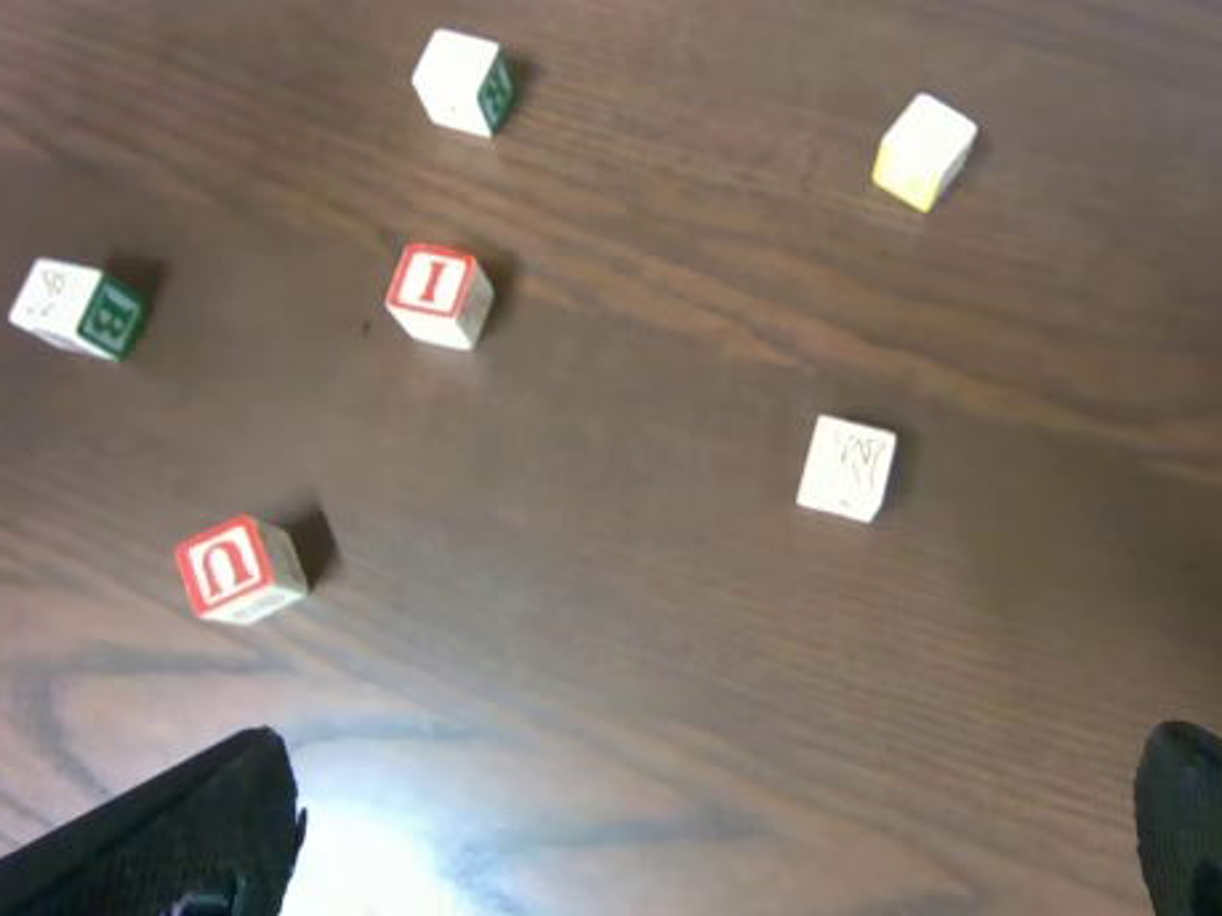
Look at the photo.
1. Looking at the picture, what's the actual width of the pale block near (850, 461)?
Around 3.1 centimeters
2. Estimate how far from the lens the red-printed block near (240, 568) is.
Around 32.0 centimeters
